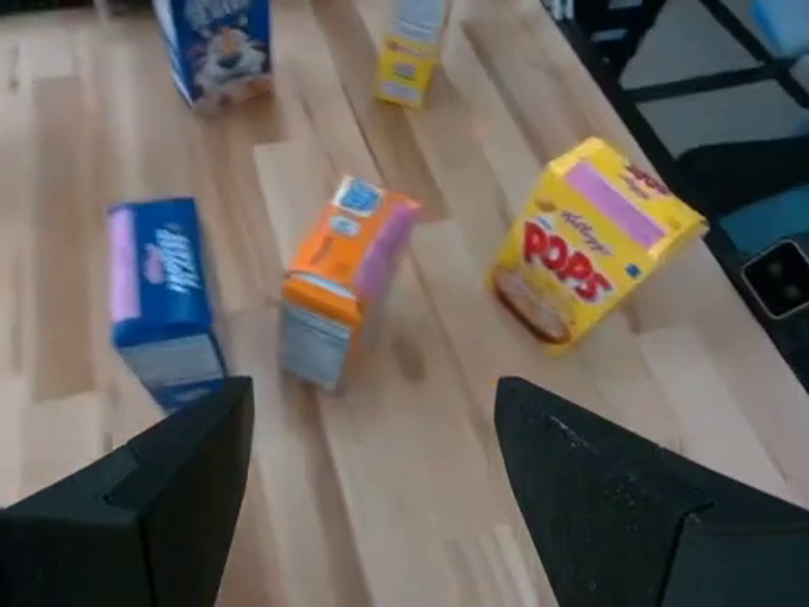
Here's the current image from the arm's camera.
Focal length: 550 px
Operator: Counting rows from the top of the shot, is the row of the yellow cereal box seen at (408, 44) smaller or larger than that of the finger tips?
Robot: Smaller.
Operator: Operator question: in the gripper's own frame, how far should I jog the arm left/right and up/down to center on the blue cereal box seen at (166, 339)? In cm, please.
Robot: 8.0 cm to the left, 3.5 cm down.
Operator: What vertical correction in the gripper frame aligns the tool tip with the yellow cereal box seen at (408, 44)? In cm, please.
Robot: 10.3 cm up.
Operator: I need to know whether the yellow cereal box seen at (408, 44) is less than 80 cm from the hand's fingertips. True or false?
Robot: True.
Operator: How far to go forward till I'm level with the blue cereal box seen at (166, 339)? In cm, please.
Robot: Roughly 11.4 cm.
